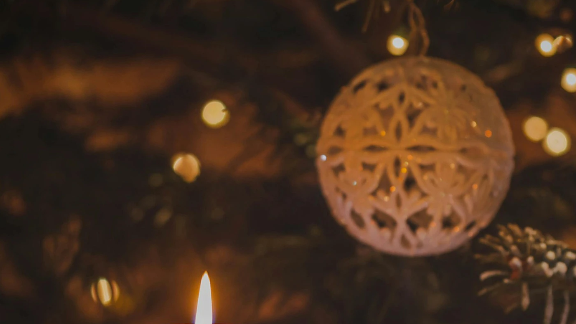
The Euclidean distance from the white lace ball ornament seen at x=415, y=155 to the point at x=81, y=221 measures 0.25 metres.
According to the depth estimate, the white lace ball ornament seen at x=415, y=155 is 0.45 metres from the camera.
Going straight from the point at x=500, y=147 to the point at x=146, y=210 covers 0.25 metres.
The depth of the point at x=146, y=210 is 0.63 metres.
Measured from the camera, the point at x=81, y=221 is 0.61 metres away.
